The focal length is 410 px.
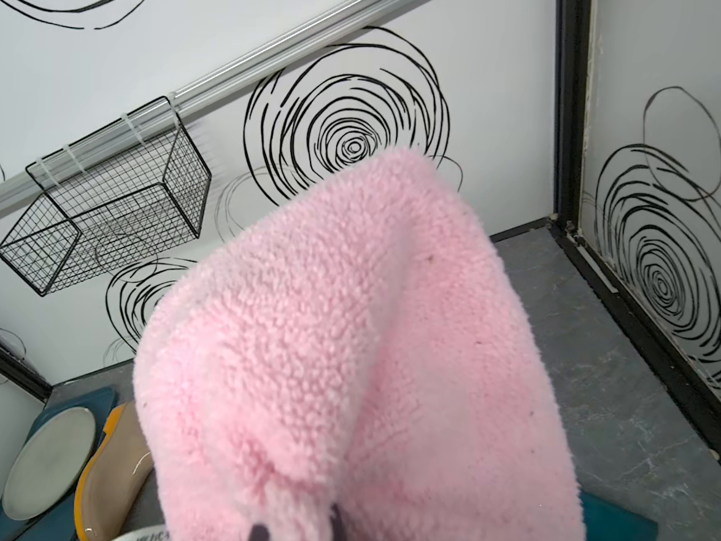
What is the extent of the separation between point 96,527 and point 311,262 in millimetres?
679

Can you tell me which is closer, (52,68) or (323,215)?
(323,215)

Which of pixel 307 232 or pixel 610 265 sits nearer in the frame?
pixel 307 232

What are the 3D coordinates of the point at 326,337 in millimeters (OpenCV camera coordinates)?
(-8, 14, 90)

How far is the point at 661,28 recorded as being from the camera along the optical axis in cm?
47.9

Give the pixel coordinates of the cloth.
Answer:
[357, 362]

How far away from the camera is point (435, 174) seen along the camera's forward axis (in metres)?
0.130

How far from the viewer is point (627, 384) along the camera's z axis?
55.7 centimetres

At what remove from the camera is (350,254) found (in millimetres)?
103

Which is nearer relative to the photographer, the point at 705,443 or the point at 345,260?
the point at 345,260

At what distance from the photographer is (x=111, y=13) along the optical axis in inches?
19.57

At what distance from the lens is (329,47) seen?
57.8 centimetres

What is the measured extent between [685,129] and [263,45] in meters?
0.487

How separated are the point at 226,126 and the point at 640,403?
2.122ft

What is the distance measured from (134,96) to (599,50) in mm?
628

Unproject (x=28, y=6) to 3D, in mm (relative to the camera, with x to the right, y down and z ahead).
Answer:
(-426, -316, 474)

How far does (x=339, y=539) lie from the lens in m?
0.072

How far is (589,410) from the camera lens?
1.796ft
